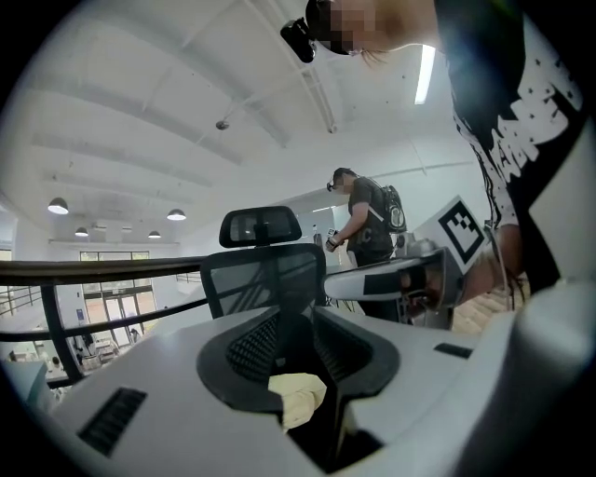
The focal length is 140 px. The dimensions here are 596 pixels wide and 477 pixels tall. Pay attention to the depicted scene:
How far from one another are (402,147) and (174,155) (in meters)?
5.120

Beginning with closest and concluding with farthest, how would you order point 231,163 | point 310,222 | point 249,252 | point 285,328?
point 285,328, point 249,252, point 231,163, point 310,222

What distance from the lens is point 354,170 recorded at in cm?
252.7

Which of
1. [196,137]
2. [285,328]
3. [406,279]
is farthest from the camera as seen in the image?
[196,137]

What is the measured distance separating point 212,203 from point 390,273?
5297mm

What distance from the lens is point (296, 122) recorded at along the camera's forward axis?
2576mm

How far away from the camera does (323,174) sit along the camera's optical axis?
2814 mm

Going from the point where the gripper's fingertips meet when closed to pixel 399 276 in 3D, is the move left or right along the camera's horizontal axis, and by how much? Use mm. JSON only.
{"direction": "right", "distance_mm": 89}

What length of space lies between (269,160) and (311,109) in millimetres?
1626

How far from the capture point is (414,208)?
81.01 inches

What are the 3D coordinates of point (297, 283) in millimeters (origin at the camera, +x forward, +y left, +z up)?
(572, -6, -201)

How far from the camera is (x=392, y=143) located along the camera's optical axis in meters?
2.148

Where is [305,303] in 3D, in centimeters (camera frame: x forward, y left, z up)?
(54.6, -4.0, -27.8)

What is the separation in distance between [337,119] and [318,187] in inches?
60.10

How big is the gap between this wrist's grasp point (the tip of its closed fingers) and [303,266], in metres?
0.498

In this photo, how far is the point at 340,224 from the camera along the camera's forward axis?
467.5 cm

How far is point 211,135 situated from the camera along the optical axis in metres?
2.506

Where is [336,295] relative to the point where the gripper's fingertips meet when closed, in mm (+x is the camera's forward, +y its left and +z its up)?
(17, -31, -5)

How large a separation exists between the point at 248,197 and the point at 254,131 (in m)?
1.688

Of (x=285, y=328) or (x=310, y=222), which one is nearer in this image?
(x=285, y=328)

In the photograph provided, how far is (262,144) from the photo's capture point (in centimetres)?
318.1

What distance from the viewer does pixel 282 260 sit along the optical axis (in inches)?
23.69

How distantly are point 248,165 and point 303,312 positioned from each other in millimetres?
4162

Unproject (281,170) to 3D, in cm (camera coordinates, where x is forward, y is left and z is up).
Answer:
(324.7, 35.5, 162.7)

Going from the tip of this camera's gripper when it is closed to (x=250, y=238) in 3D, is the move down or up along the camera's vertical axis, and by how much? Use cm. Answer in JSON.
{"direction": "up", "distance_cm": 4.1}

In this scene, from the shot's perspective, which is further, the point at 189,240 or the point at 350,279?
the point at 189,240

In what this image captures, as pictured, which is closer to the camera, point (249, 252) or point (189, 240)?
point (249, 252)
